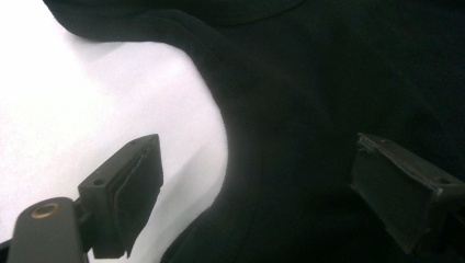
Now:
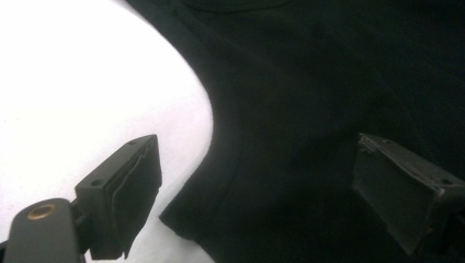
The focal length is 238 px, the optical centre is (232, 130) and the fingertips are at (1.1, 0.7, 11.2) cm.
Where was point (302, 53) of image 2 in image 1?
[316, 60]
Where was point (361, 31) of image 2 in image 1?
[384, 33]
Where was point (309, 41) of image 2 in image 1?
[325, 46]
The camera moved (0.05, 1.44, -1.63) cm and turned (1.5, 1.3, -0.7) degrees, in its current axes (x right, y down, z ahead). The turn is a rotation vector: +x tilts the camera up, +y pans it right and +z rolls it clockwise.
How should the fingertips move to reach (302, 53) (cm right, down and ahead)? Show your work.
Match in image 1: (316, 60)
Lens distortion: small
With the camera's turn undone = (316, 60) rotated by (-1.5, -1.3, 0.7) degrees = (310, 68)
Parallax in y = 68 − 53 = 15 px
Pixels from centre = 68 − 130 = -62 px
Depth = (focal length × move down − pixels from centre × move ahead) ÷ parallax = (238 × 1.44 − (-62) × (-1.63)) ÷ 15 = (342.72 − 101.06) ÷ 15 = 241.66 ÷ 15 = 16.1 cm
Right of the camera = (x − centre x) × depth ÷ focal length = (302 − 232) × 16.1 ÷ 238 = 4.7 cm
Down from the camera = (y − centre y) × depth ÷ focal length = (53 − 130) × 16.1 ÷ 238 = -5.2 cm
Offset = (right, down, depth) − fingertips = (4.7, -5.2, 16.1) − (1.1, 0.7, 11.2) = (3.6, -5.9, 4.9) cm
Between the fingers? no
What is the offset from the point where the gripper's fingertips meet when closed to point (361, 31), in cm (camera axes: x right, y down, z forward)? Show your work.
Match in image 1: (384, 33)
Lens distortion: small
With the camera's turn undone = (384, 33) rotated by (-1.5, -1.3, 0.7) degrees = (376, 43)
Parallax in x = 376 − 361 = 15 px
Pixels from centre = 376 − 232 = 144 px
Depth = (focal length × move right − pixels from centre × move ahead) ÷ parallax = (238 × 0.05 − 144 × (-1.63)) ÷ 15 = (11.9 − (-234.72)) ÷ 15 = 246.62 ÷ 15 = 16.4 cm
Right of the camera = (x − centre x) × depth ÷ focal length = (361 − 232) × 16.4 ÷ 238 = 8.9 cm
Down from the camera = (y − centre y) × depth ÷ focal length = (31 − 130) × 16.4 ÷ 238 = -6.8 cm
Offset = (right, down, depth) − fingertips = (8.9, -6.8, 16.4) − (1.1, 0.7, 11.2) = (7.8, -7.5, 5.2) cm
Between the fingers? no
